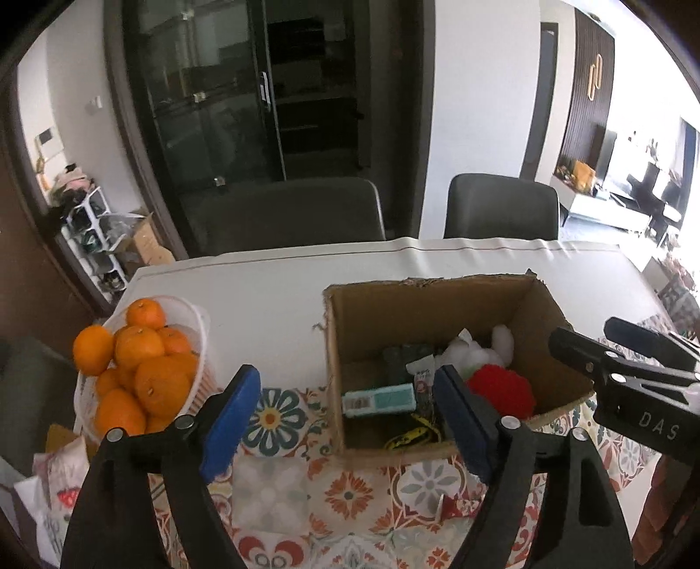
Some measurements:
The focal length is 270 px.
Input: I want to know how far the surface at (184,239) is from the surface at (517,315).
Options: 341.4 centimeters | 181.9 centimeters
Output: 181.9 centimeters
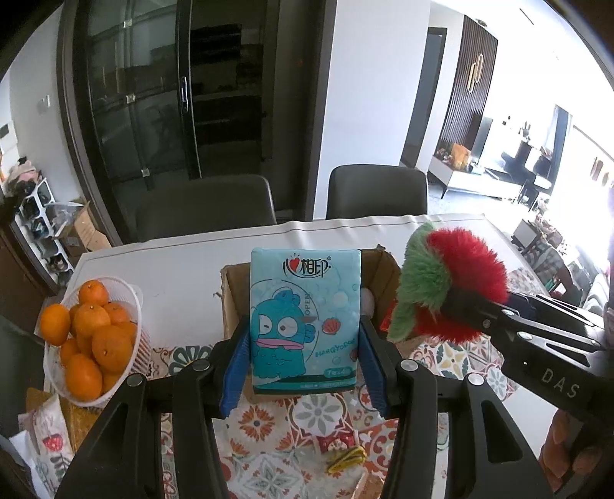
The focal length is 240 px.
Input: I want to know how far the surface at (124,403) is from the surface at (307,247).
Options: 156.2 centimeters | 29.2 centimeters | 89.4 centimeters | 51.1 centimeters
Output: 51.1 centimeters
